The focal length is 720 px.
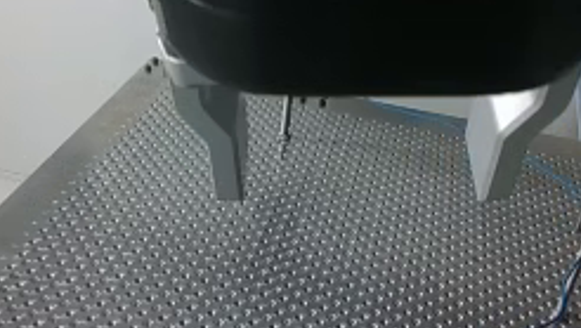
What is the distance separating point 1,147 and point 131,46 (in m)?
0.520

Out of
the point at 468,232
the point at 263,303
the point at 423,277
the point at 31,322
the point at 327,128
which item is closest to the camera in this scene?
the point at 31,322

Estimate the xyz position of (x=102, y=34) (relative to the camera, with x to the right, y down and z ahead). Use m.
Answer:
(-0.428, -0.297, 1.648)

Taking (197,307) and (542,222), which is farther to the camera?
(542,222)

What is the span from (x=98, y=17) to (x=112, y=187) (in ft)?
2.985

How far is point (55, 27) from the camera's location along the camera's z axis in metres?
1.670

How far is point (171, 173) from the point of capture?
2.827ft

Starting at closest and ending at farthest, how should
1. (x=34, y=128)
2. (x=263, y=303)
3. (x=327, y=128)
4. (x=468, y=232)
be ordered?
1. (x=263, y=303)
2. (x=468, y=232)
3. (x=327, y=128)
4. (x=34, y=128)

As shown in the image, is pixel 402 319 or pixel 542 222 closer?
pixel 402 319

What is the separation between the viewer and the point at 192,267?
0.721 metres

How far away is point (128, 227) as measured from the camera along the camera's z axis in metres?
0.766

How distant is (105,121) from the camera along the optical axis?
0.945 m

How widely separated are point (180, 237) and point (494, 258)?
1.126 ft

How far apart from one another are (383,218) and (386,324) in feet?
0.569

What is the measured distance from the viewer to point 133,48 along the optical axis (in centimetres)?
165.1

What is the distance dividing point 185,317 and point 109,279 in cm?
8.9

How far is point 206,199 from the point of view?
82.3 centimetres

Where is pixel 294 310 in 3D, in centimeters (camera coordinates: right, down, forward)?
(0.3, 14.0, 68.6)

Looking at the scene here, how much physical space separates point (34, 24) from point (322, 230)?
3.782ft

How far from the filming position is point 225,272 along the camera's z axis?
0.722m

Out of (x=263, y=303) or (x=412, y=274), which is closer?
(x=263, y=303)

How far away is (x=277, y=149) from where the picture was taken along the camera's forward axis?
93.5 cm

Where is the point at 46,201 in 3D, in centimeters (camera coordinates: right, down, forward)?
(-26.6, 4.1, 78.8)
